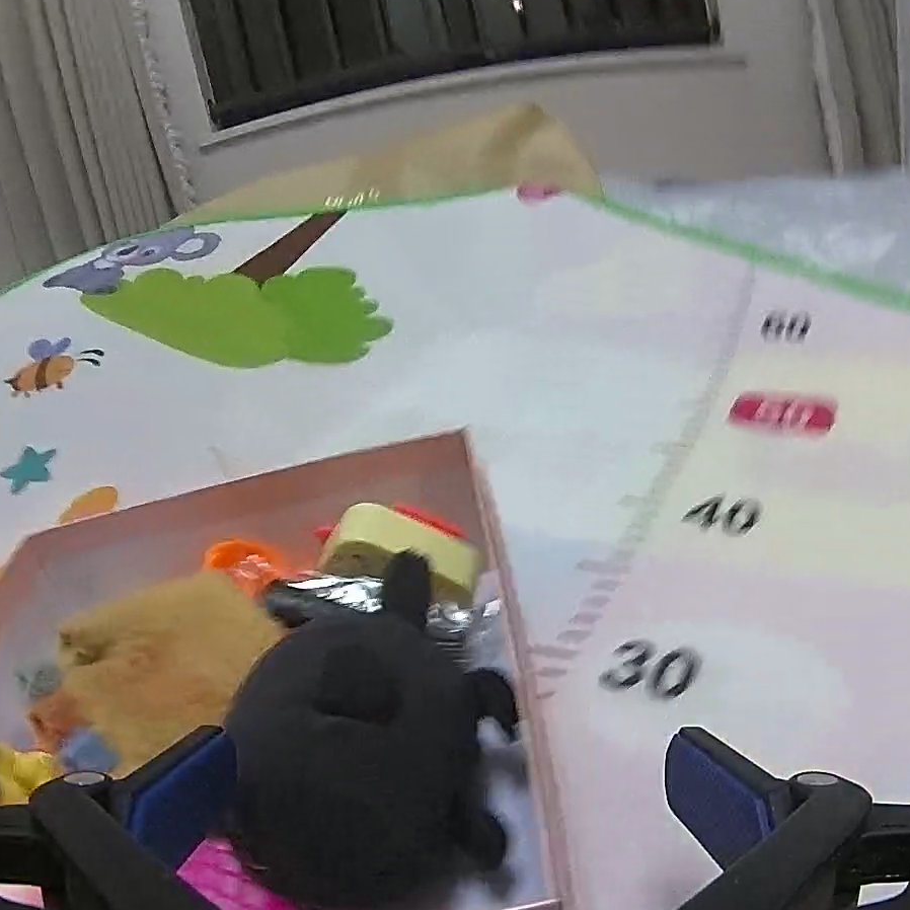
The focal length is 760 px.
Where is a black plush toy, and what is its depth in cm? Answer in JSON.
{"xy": [361, 803], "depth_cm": 15.5}
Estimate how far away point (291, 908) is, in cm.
15.3
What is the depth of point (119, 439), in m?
0.486
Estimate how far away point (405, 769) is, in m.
0.161
